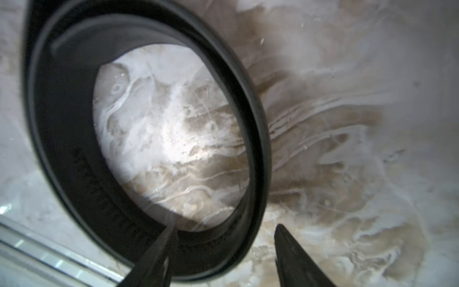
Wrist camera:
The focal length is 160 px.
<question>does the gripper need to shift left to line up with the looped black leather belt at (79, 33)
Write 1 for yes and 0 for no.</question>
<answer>1</answer>
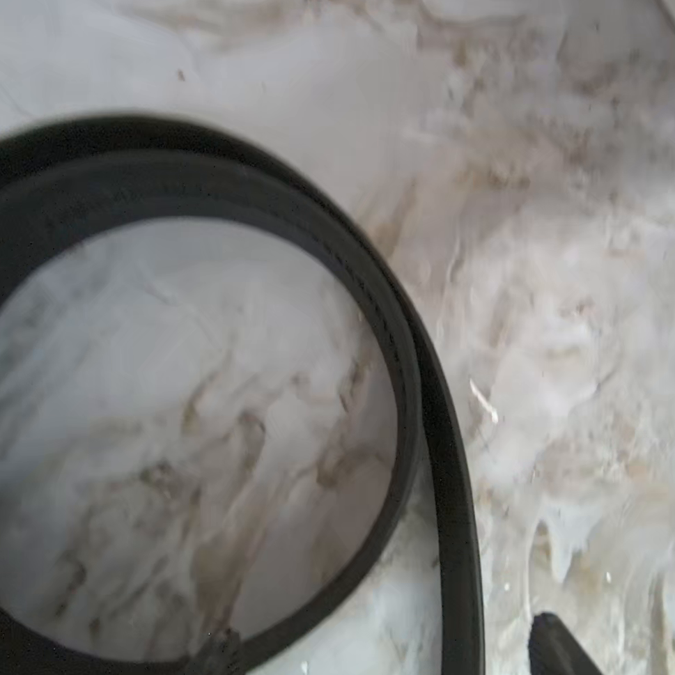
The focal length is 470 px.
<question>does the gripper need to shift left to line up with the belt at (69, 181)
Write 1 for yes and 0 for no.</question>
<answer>1</answer>
